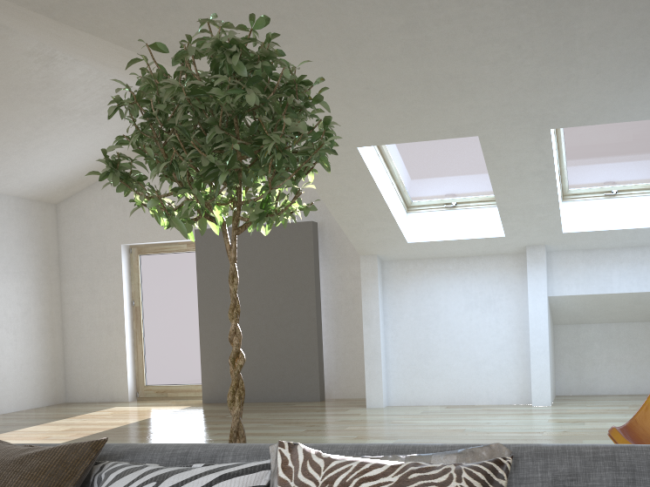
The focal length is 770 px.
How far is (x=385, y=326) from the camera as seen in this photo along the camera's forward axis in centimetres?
875

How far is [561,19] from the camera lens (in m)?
5.16

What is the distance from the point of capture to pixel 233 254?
2.65 metres

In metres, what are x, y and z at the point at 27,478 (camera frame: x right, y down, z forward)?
(-0.78, 0.62, 2.08)

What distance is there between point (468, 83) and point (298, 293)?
448 centimetres

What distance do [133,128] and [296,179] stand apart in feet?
25.5

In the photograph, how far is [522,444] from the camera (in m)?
1.90

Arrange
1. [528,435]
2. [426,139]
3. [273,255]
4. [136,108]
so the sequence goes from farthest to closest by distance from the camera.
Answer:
[273,255] > [426,139] > [528,435] > [136,108]

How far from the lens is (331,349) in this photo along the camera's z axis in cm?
984

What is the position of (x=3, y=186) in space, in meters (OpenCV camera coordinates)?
(-3.96, -0.67, 10.24)

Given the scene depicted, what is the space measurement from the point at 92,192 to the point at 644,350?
7562 millimetres

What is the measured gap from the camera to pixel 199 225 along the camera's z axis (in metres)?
2.77

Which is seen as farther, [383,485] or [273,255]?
[273,255]

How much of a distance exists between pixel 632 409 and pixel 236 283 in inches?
234

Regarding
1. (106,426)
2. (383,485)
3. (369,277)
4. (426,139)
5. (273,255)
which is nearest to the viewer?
(383,485)

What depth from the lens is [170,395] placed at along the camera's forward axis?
1077cm

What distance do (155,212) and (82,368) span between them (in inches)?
357

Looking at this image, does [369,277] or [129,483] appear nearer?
[129,483]

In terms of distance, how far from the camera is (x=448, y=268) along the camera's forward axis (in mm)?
8558

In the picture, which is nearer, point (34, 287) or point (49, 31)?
point (49, 31)

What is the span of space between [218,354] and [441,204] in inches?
143

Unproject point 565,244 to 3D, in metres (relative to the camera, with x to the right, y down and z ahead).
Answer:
(2.53, 0.00, 8.01)

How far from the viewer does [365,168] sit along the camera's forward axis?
279 inches
